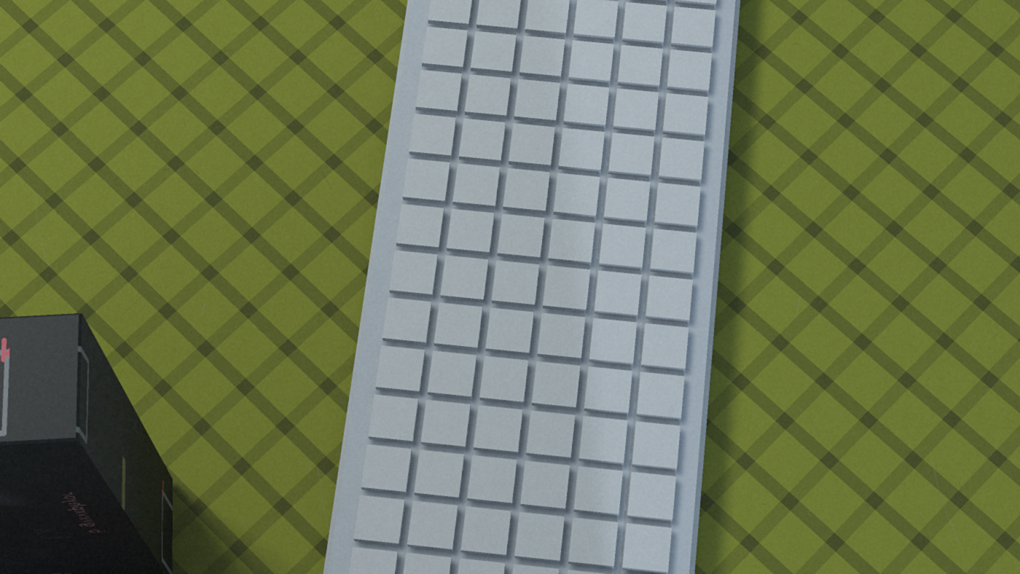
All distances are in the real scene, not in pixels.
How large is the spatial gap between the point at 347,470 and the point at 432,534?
0.130ft

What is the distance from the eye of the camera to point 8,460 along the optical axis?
60.6 centimetres

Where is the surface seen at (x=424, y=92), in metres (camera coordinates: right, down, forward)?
(-0.033, -0.074, 0.803)

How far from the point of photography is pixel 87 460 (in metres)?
0.610

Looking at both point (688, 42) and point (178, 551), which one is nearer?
point (178, 551)

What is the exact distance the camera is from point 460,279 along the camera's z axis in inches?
30.47

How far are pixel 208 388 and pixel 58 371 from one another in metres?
0.179

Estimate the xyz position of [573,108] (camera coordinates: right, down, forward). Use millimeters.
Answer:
(24, -68, 800)

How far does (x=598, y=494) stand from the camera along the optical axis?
0.743 m

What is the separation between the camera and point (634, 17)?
0.814 meters

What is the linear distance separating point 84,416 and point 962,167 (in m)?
0.372

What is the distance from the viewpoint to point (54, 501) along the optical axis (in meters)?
0.647

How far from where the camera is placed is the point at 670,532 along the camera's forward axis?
2.418 ft

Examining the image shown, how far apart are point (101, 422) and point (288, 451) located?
0.482 ft

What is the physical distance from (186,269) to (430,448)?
12.3 centimetres

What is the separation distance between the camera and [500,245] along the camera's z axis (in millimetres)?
779

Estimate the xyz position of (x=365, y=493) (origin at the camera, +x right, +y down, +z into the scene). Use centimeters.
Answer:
(-5.2, 7.4, 74.7)

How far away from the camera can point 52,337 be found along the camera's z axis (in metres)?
0.604

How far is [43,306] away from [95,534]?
0.137 meters
